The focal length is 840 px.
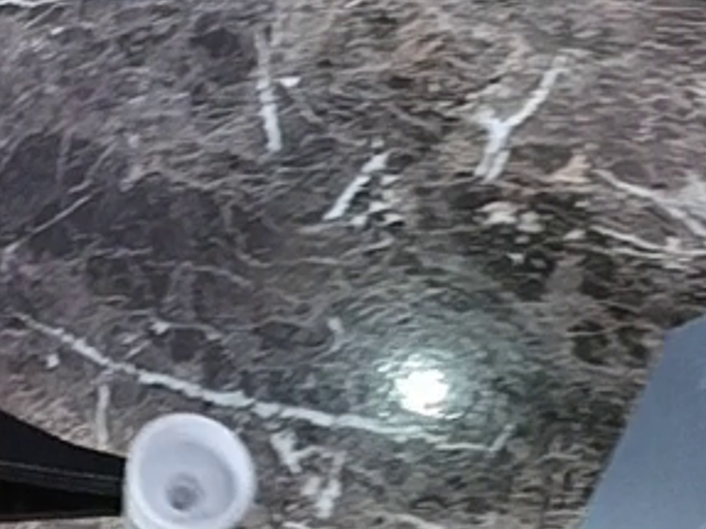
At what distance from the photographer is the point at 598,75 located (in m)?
0.35

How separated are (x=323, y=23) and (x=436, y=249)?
157 millimetres

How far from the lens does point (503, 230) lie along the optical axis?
1.124 ft

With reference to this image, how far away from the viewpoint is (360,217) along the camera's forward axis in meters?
0.38

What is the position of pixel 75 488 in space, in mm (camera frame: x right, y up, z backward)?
(-65, -51, -184)

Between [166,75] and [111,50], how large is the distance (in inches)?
2.43

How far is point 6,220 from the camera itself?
19.10 inches

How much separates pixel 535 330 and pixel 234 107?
0.684 ft

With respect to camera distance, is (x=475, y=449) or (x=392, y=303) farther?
(x=392, y=303)

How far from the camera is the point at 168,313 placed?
399mm

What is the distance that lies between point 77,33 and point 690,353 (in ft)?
1.44

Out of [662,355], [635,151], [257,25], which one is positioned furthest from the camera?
[257,25]

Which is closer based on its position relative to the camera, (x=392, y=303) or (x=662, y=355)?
(x=662, y=355)

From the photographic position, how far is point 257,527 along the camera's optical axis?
0.33 m

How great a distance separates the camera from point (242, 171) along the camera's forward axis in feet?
1.36

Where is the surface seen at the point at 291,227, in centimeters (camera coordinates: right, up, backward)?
(-2.8, 1.7, -38.9)

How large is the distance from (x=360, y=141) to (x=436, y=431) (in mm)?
145

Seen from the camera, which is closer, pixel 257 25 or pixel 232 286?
pixel 232 286

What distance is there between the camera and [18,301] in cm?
45.1

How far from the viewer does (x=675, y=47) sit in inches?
13.54

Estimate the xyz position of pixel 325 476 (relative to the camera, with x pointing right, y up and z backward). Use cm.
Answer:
(-1.2, -8.4, -33.1)

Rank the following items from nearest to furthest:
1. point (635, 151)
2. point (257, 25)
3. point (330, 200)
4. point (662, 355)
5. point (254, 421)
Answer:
point (662, 355) → point (635, 151) → point (254, 421) → point (330, 200) → point (257, 25)

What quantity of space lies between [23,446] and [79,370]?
0.24m
